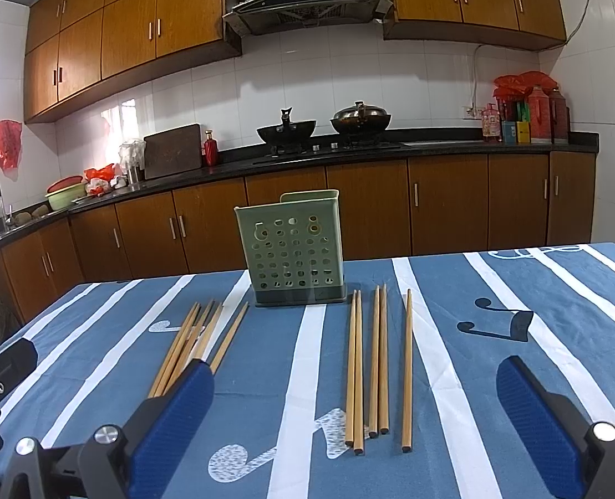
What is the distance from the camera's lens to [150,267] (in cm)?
168.6

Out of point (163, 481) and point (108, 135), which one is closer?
point (163, 481)

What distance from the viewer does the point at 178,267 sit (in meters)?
1.675

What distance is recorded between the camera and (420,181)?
1.490 m

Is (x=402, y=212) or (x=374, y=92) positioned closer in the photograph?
(x=402, y=212)

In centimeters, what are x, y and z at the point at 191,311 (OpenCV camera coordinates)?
(-17.1, 8.7, 47.2)

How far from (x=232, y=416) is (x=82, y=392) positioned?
20.3 centimetres

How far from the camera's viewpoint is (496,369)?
26.7cm

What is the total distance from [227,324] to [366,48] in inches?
76.85

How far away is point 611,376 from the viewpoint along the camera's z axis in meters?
0.205

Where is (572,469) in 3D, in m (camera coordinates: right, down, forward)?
(0.059, 0.051, 0.048)

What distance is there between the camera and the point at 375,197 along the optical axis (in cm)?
152.5

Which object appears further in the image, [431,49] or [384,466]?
[431,49]

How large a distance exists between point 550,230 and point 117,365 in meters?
1.934

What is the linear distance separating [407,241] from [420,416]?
1411mm

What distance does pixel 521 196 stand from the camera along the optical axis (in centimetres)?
146.4

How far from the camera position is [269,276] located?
45.3 cm

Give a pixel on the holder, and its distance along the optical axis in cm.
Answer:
(294, 255), 43.8 cm
